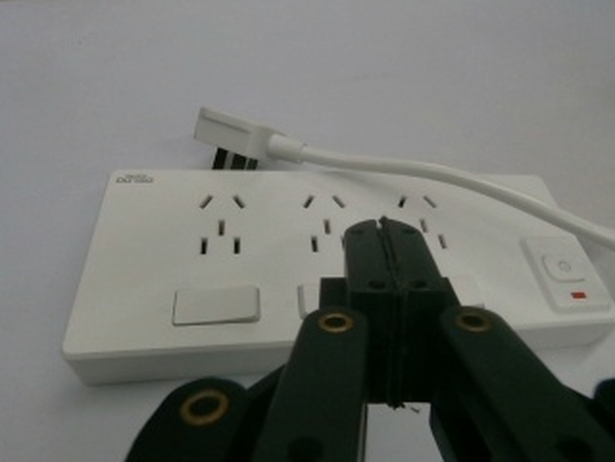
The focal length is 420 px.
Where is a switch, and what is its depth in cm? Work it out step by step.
Pixel: (227, 305)
Edge pixels: (173, 307), (257, 303)
Span in the image = sqrt((257 - 173)**2 + (307 - 303)**2) = 84 px
Physical span ~ 2.9 cm
Depth = focal length * physical span / span in the image = 420 * 2.9 / 84 = 14.5 cm
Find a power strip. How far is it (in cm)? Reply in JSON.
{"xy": [216, 247], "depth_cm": 16.5}
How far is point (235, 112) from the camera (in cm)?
25.6
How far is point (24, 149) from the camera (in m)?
0.214
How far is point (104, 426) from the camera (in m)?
0.142
